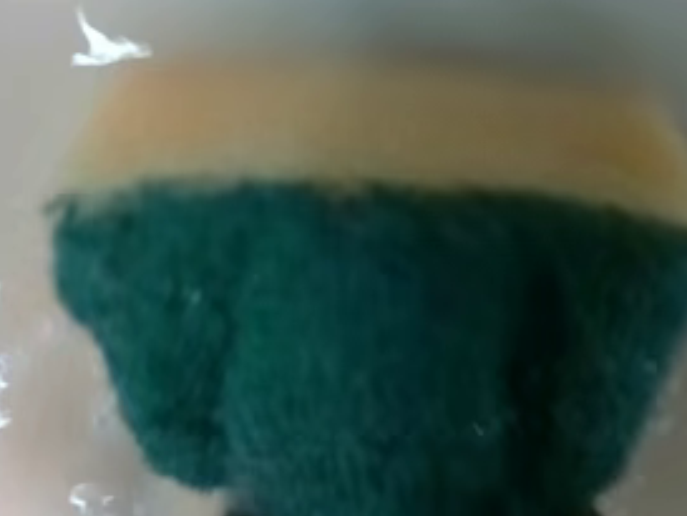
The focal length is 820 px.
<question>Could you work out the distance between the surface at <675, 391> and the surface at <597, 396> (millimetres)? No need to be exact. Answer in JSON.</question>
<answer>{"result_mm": 29}</answer>
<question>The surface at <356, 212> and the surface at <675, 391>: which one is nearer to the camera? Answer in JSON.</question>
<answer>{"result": "surface at <356, 212>"}</answer>
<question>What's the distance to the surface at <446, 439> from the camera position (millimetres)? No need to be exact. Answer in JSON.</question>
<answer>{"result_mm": 74}</answer>
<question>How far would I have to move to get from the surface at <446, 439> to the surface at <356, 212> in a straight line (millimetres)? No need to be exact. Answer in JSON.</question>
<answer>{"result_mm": 22}</answer>
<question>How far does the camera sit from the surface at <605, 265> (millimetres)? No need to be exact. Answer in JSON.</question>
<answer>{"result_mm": 76}</answer>
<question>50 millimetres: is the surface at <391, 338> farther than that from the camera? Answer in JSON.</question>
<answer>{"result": true}</answer>
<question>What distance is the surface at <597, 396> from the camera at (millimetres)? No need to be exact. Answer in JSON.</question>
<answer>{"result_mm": 77}</answer>
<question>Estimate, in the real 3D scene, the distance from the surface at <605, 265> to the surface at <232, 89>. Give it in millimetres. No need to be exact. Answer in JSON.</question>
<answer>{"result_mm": 40}</answer>
